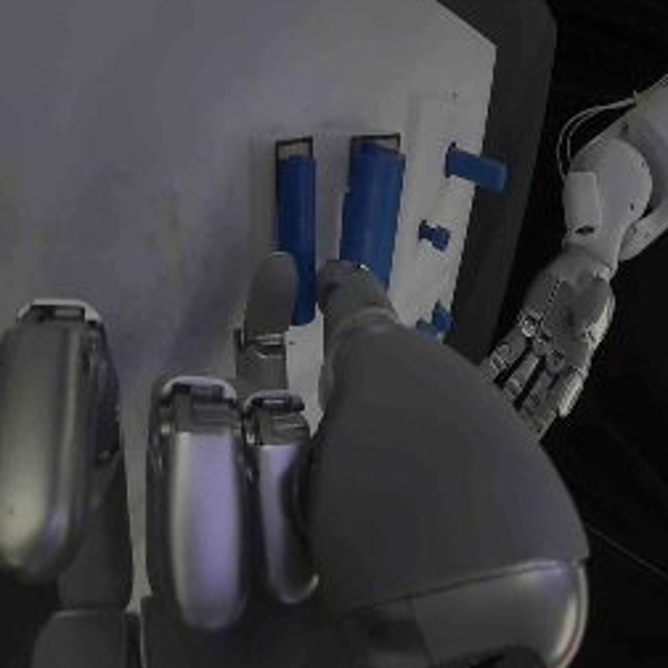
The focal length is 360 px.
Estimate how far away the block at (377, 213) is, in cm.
15.5
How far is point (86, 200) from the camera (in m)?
0.09
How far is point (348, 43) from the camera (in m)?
0.14
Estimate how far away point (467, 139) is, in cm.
26.5
